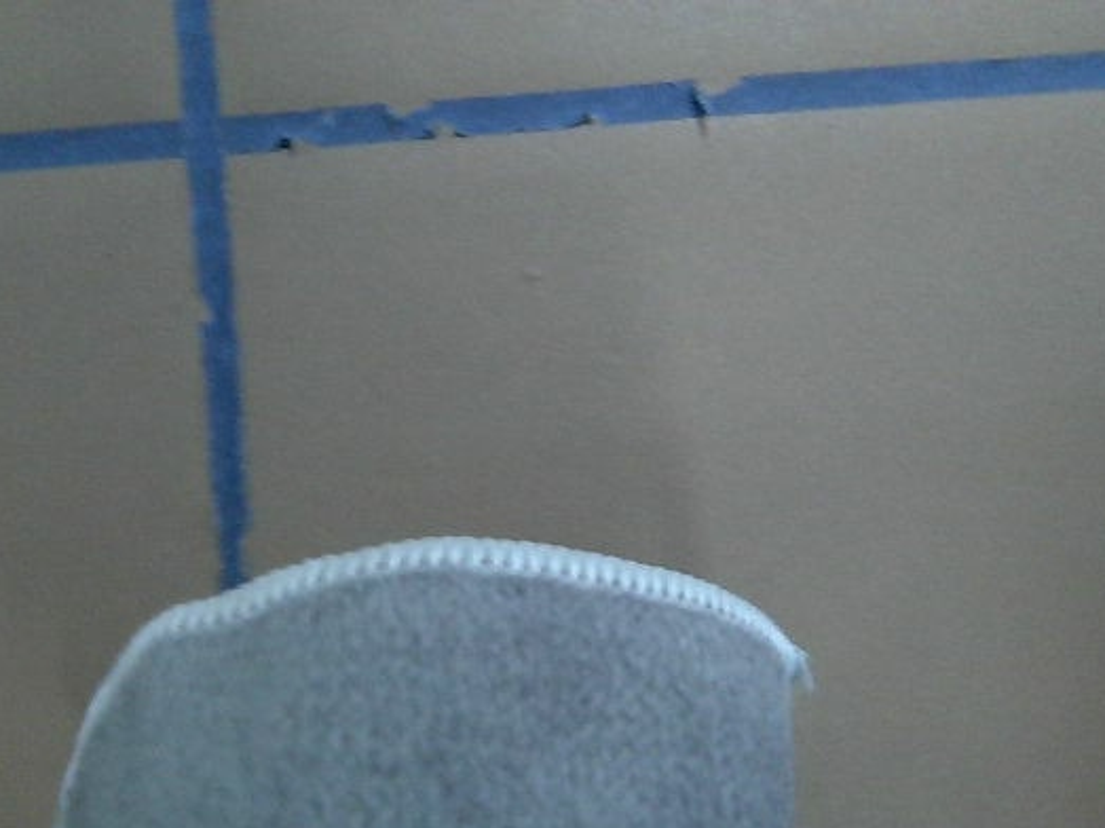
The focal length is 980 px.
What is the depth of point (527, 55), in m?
0.27
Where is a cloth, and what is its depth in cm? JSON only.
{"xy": [427, 776], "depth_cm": 12.7}
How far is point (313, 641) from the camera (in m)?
0.13
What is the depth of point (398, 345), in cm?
26.8
